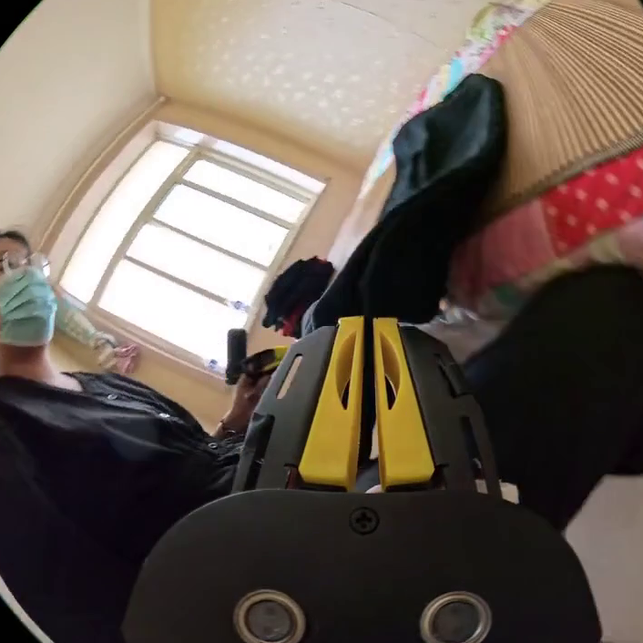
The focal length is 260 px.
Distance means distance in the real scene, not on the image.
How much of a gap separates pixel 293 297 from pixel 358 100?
5.157 ft

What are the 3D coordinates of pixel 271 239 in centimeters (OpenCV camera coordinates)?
(-43.8, -69.6, 214.1)

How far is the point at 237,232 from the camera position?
2.092m

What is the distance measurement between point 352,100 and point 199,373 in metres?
2.243

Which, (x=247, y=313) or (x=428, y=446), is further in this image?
(x=247, y=313)

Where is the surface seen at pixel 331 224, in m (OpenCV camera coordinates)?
(0.065, -0.791, 2.012)

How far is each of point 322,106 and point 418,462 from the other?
2.300m

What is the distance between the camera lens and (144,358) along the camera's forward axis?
1.653 meters

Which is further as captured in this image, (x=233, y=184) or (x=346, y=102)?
(x=233, y=184)

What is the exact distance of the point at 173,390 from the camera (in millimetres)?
1667

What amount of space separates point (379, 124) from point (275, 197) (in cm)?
111.2

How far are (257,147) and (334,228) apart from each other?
107.7 cm

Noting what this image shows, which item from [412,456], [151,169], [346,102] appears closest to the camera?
[412,456]

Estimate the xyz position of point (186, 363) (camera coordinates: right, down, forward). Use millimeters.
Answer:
(-988, 297, 1728)

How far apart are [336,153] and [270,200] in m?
0.733

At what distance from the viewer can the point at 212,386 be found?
172.5 centimetres

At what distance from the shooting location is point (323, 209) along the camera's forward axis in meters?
2.020

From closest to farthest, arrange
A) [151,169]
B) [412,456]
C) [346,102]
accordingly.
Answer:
[412,456]
[346,102]
[151,169]

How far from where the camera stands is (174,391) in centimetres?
166.9

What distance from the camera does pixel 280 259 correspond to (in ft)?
6.428

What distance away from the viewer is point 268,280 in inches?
78.41

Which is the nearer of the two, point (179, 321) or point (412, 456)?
point (412, 456)

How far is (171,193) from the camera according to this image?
6.717 feet
